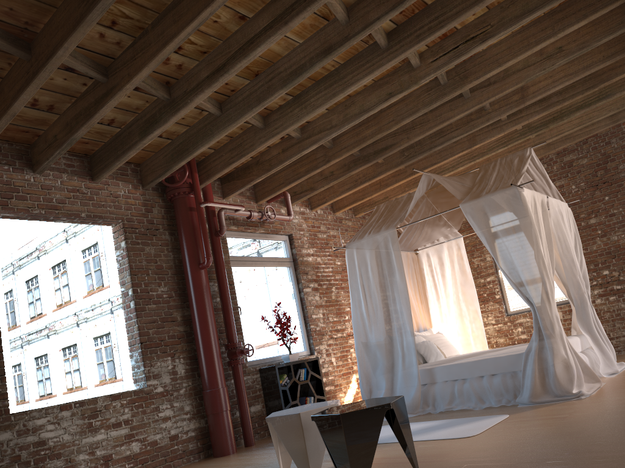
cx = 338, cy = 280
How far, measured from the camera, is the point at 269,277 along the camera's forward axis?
7484 mm

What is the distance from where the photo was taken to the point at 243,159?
6008 mm

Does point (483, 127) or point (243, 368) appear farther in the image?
point (483, 127)

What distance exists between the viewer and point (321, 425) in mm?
3316

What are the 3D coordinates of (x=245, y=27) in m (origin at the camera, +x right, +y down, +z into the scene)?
(-0.75, -1.98, 4.21)

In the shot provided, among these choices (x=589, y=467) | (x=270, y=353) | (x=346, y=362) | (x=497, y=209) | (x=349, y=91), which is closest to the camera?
(x=589, y=467)

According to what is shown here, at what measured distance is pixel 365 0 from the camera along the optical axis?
4.23m

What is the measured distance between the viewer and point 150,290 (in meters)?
5.86

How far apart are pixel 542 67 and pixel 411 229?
101 inches

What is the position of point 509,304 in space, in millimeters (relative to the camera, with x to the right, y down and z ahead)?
(2860, 402, 9050)

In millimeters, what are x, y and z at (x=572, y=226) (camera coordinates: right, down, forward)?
(2855, -665, 6606)

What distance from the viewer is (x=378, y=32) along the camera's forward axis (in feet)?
14.9

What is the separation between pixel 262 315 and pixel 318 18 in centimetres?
394

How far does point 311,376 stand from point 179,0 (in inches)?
189

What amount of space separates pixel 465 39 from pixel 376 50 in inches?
33.3

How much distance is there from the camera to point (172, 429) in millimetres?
5669

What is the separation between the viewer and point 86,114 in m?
4.54

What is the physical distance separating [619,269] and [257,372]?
546 cm

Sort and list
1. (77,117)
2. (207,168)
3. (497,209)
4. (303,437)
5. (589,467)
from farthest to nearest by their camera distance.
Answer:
(207,168), (497,209), (77,117), (303,437), (589,467)

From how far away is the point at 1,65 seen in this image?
4027 mm

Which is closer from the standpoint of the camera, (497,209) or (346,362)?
(497,209)

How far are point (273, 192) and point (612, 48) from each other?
432 cm

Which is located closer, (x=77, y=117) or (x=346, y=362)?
(x=77, y=117)
